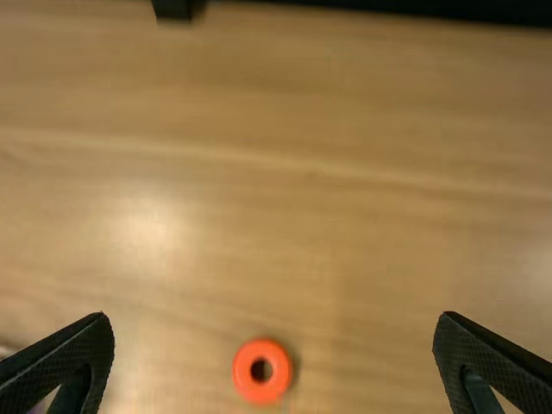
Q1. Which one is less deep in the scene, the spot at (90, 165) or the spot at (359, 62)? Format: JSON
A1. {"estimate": "spot at (90, 165)"}

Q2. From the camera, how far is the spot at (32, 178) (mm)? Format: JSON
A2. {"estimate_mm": 340}

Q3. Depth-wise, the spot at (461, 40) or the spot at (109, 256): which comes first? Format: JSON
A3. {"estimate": "spot at (109, 256)"}

